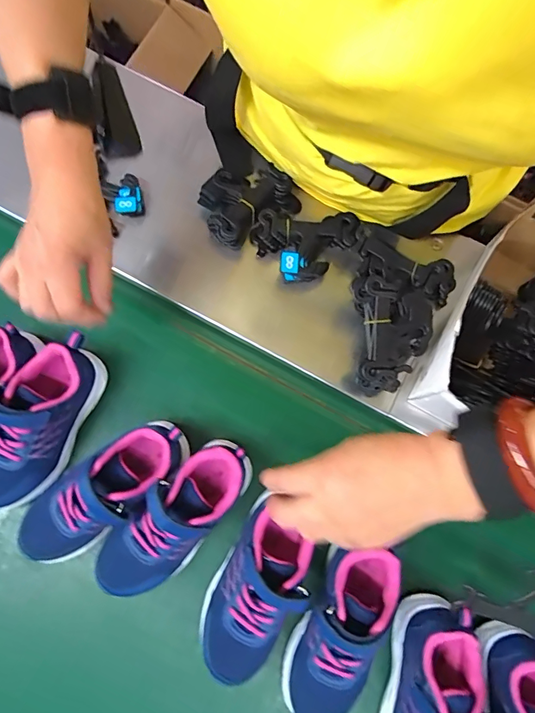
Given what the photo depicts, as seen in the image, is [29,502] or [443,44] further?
[29,502]

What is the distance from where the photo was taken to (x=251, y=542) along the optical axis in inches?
14.97

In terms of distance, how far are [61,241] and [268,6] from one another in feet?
0.692

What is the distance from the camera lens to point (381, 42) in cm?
18.5

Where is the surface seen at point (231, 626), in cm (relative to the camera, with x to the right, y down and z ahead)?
(-3.1, 23.8, 36.9)

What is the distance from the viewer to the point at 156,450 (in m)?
0.424

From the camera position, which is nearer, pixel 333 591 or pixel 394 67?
pixel 394 67

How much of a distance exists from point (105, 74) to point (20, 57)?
7.0 cm

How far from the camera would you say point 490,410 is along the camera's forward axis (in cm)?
25.6

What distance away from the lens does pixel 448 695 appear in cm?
34.8

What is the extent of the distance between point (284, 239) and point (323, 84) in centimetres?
25.5

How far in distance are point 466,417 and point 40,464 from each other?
14.74 inches

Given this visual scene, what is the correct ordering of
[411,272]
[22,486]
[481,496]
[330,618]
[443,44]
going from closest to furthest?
[443,44] < [481,496] < [330,618] < [22,486] < [411,272]

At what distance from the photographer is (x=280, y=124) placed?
36.5 cm

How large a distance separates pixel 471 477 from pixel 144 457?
30.4cm

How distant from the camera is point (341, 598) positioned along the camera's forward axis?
1.183 ft

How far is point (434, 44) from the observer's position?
0.178 metres

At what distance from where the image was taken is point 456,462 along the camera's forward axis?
257 millimetres

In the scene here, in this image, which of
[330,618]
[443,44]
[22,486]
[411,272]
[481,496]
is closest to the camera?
[443,44]

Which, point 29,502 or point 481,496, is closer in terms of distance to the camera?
point 481,496

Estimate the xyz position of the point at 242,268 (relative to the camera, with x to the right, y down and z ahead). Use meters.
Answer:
(-0.055, -0.194, 0.927)

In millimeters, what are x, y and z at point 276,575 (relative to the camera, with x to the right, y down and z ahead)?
(8, 189, 363)

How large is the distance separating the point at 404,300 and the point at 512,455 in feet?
0.741
